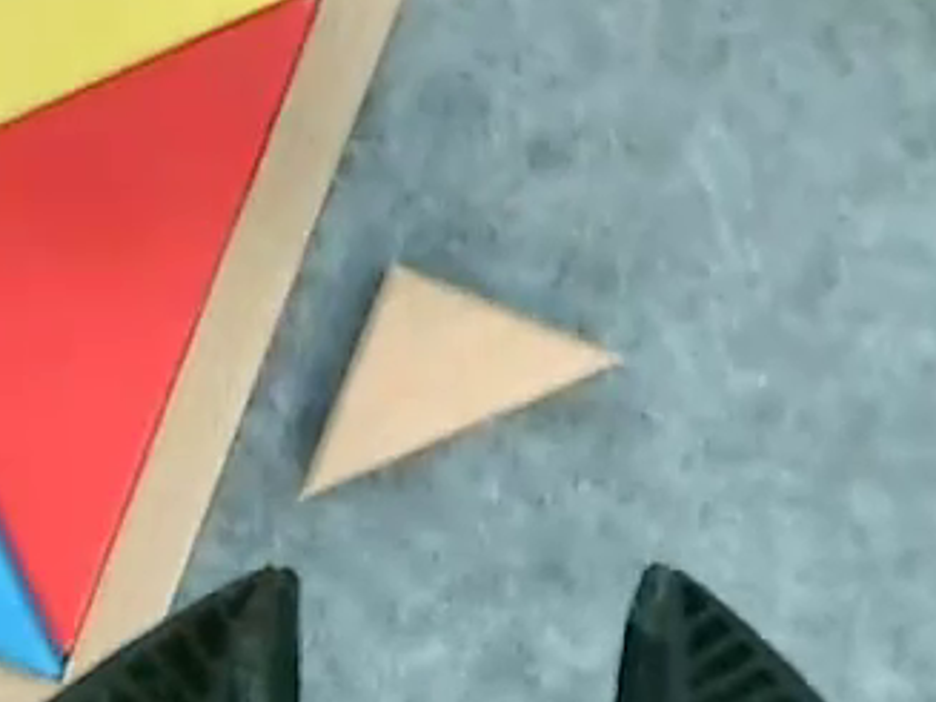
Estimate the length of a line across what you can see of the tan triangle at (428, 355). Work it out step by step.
Real size ~ 2.4 cm
Endpoints: (392, 269), (460, 430)
Size in pixels = sqrt((460 - 392)**2 + (430 - 269)**2) = 175 px
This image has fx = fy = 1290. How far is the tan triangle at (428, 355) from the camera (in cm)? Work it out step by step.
Depth = focal length * real size / size in pixels = 1290 * 2.4 / 175 = 17.7 cm
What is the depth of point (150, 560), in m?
0.176
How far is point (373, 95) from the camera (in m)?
0.181
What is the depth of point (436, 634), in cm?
18.6
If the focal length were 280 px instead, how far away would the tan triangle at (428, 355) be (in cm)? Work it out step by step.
Depth = focal length * real size / size in pixels = 280 * 2.4 / 175 = 3.8 cm
